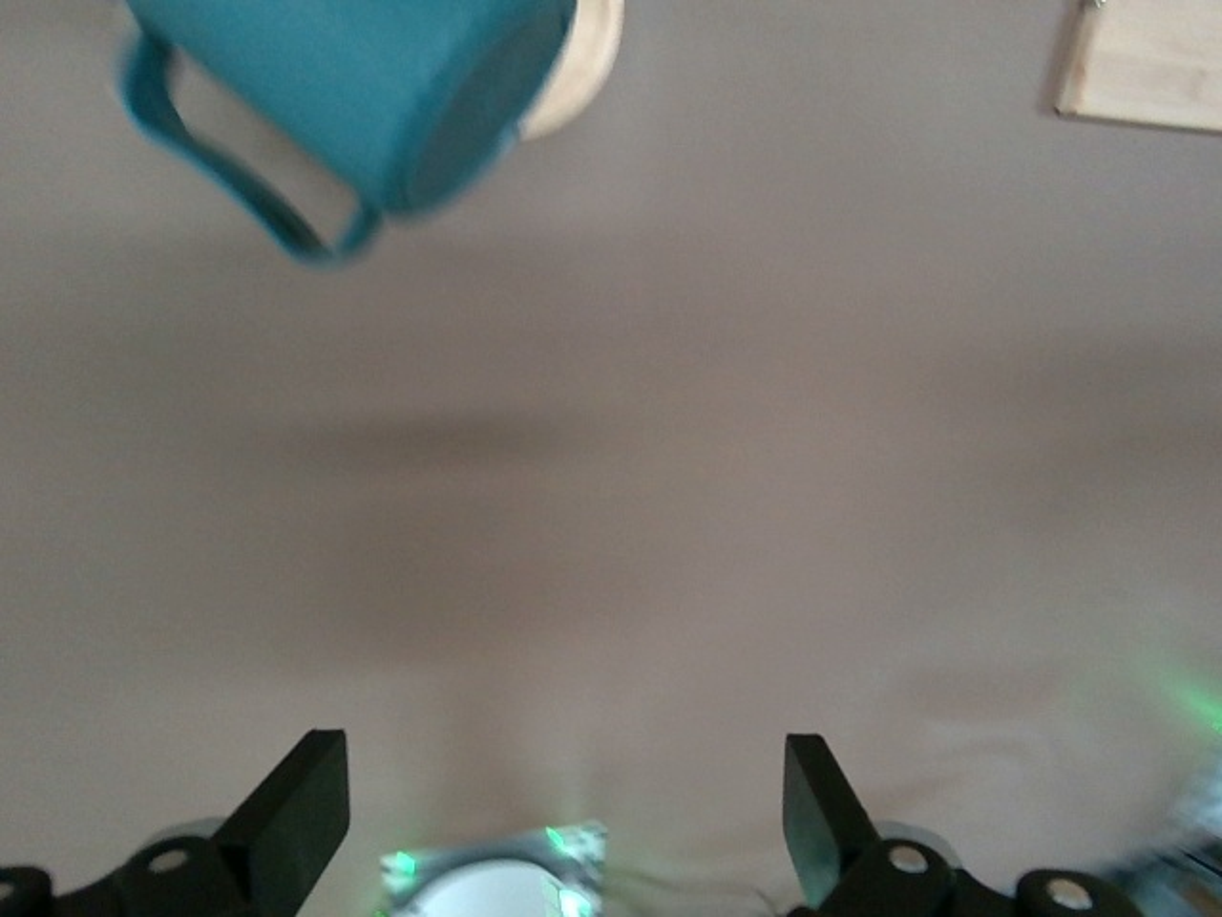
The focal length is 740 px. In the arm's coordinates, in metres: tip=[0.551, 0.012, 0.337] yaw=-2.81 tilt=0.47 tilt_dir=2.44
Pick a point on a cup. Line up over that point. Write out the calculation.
Cup: pixel (365, 86)
Going straight down, the gripper lands at: (460, 322)
Gap right in the picture ≈ -0.026 m
Gap up in the picture ≈ 0.131 m
Picture right, in the arm's axes = (cos(yaw), sin(yaw)) = (cos(-2.81), sin(-2.81)) = (-0.946, -0.326)
Picture up, in the arm's axes = (-sin(yaw), cos(yaw)) = (0.326, -0.946)
Move = gap right × picture right + gap up × picture up = -0.026 × (-0.946, -0.326) + 0.131 × (0.326, -0.946) = (0.067, -0.115) m
Goal = tip + move = (0.551, 0.012) + (0.067, -0.115) = (0.618, -0.103) m
Length of the move = √(0.067² + (-0.115)²) = 0.133 m
Lined up already (within 0.02 m)? 0.133 ≥ 0.02, so no
